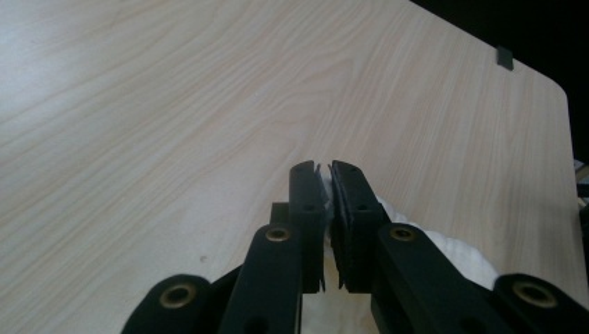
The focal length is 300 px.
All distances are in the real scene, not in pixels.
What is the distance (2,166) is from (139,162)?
65mm

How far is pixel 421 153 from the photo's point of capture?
0.24 m

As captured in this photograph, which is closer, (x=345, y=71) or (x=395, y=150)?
(x=395, y=150)

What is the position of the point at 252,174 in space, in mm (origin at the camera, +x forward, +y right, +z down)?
(194, -27, 5)

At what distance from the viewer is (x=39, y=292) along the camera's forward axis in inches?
5.24

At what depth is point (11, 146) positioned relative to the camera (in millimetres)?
164

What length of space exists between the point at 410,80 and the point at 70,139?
283mm

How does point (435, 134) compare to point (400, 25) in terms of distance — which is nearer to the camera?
point (435, 134)

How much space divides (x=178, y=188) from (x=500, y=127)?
0.30m

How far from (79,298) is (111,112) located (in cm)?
11.2

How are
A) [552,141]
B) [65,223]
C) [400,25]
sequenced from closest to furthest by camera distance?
[65,223] < [552,141] < [400,25]

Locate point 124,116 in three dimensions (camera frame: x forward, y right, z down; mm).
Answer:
(192, -109, -33)

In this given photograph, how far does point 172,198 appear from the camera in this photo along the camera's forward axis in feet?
0.56

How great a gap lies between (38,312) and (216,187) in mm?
97

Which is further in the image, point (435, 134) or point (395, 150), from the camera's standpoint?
point (435, 134)

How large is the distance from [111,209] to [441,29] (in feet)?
1.32

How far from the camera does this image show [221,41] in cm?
25.6

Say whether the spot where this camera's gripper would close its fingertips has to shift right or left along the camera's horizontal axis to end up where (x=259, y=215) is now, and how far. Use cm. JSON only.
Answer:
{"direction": "left", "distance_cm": 3.1}

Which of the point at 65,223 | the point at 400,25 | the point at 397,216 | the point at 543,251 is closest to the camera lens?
the point at 65,223

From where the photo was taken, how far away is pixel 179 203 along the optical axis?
17.1 cm

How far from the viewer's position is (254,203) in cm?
18.3

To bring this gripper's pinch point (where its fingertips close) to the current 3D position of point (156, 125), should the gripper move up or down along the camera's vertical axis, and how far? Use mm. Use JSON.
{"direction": "up", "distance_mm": 34}

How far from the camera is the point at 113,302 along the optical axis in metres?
0.14

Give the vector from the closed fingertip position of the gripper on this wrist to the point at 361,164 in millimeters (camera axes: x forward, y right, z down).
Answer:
(108, 40, -9)

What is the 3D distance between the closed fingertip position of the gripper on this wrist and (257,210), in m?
0.08

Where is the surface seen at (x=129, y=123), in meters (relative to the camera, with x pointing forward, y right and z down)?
(0.191, -0.105, -0.028)

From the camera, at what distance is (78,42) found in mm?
215
